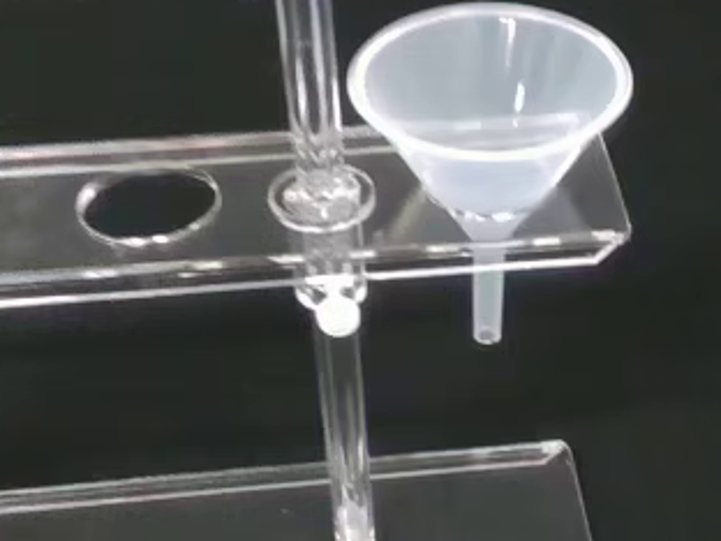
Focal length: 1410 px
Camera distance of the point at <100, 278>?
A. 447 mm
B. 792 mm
A. 447 mm
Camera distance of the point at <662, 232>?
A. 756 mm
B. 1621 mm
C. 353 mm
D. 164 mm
A. 756 mm
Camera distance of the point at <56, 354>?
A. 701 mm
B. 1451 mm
A. 701 mm
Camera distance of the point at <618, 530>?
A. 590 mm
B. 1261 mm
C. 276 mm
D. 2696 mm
A. 590 mm
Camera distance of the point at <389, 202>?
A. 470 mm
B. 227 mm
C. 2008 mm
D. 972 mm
A. 470 mm
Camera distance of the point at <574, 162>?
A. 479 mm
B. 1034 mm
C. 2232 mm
A. 479 mm
